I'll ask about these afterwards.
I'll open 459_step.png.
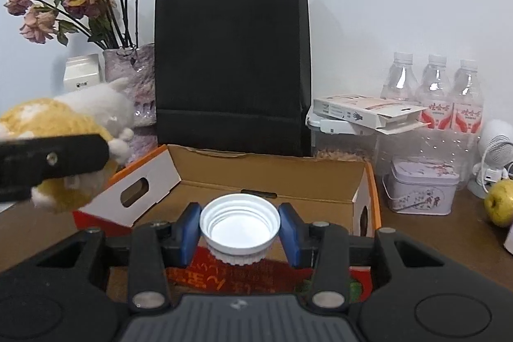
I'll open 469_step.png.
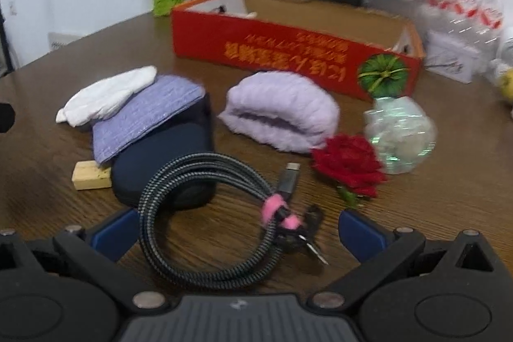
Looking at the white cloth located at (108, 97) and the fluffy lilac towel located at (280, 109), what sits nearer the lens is the fluffy lilac towel.
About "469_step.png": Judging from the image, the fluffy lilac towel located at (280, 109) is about 98 millimetres long.
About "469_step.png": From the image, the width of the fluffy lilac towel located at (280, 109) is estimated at 66 millimetres.
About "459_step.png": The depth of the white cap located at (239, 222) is 129 millimetres.
